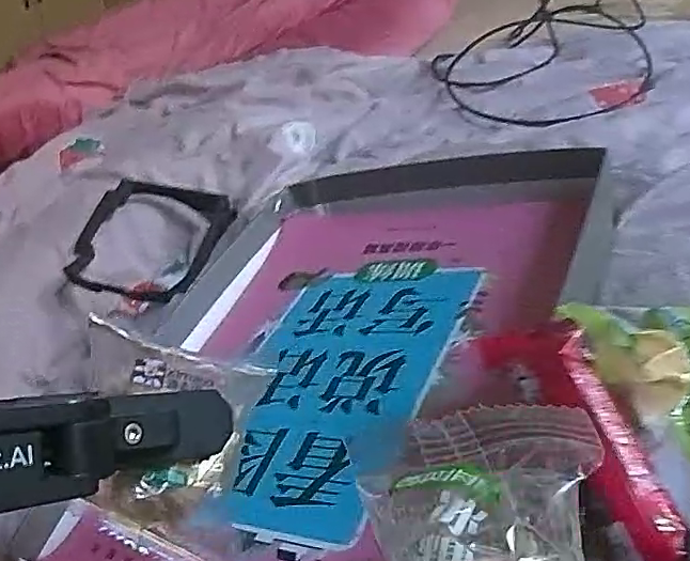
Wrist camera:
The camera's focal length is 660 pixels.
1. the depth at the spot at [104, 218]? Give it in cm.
52.6 centimetres
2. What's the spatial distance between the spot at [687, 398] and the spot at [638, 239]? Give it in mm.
123 millimetres
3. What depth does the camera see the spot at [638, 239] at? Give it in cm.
30.7 centimetres
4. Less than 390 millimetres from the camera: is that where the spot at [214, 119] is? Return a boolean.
False
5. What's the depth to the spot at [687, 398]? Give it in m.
0.205 metres
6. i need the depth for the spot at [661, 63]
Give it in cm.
50.6 centimetres
